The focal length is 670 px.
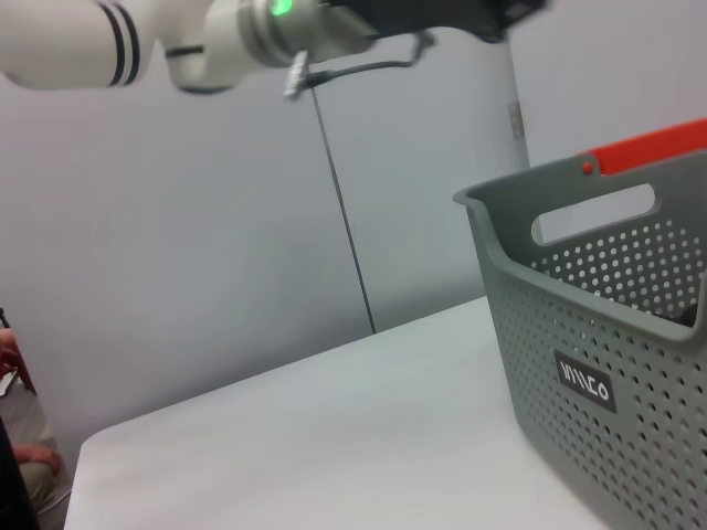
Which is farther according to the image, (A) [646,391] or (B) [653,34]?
(B) [653,34]

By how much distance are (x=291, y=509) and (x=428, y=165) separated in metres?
0.487

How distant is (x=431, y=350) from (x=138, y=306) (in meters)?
0.360

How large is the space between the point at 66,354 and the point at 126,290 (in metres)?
0.105

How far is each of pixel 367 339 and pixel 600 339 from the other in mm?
512

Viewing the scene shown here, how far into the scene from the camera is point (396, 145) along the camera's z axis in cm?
85.3

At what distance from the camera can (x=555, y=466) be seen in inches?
18.49

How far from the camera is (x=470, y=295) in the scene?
916 millimetres

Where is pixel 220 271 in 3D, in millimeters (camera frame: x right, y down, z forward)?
(-175, 5, 835)

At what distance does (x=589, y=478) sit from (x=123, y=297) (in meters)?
0.594

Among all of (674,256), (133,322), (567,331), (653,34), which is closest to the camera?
(567,331)

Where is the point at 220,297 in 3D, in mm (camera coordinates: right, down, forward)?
(-177, 39, 841)

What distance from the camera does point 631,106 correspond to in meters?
0.744

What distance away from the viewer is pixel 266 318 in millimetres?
861

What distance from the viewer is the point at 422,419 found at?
2.005 feet

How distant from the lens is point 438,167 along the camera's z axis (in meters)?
0.868

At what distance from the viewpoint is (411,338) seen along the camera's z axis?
0.806 meters

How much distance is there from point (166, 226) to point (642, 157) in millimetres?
533

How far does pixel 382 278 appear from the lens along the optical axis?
88.9 cm

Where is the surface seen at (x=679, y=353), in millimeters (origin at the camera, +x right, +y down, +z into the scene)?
(135, 37, 287)

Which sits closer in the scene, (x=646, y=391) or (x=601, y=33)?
(x=646, y=391)

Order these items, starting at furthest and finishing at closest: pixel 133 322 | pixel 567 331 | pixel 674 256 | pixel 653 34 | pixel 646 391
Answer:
pixel 133 322
pixel 653 34
pixel 674 256
pixel 567 331
pixel 646 391

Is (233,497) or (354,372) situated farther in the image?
(354,372)
